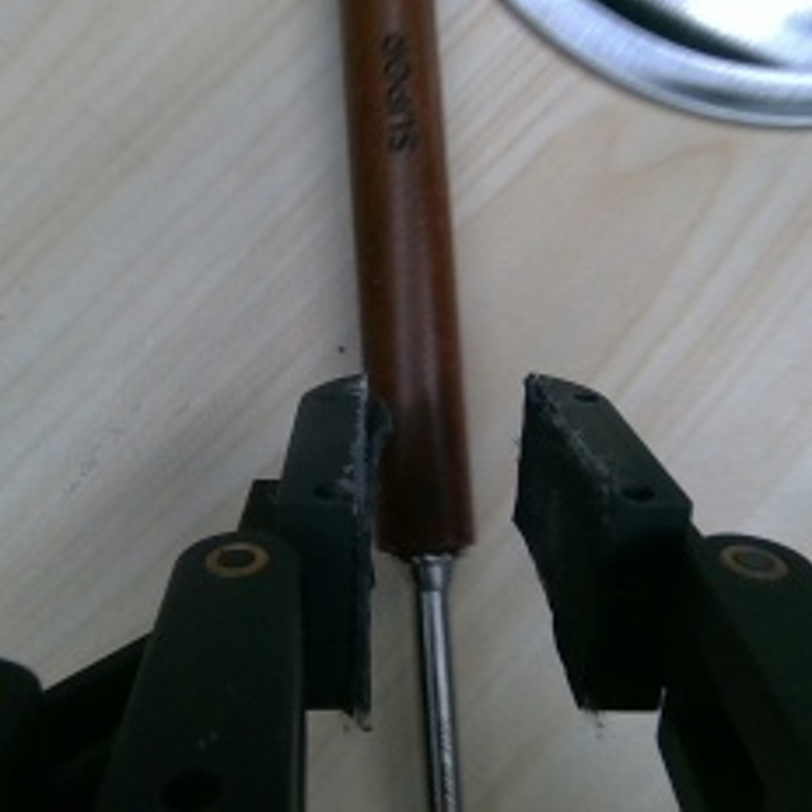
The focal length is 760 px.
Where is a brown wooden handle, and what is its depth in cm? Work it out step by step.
Position in the image: (393, 99)
Endpoints: (360, 265), (451, 258)
Span in the image = sqrt((451 - 360)**2 + (265 - 258)**2) = 91 px
Physical span ~ 1.6 cm
Distance = focal length * physical span / span in the image = 760 * 1.6 / 91 = 13.4 cm
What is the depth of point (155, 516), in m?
0.14
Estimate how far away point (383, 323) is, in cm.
13.4
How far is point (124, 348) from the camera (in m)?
0.14
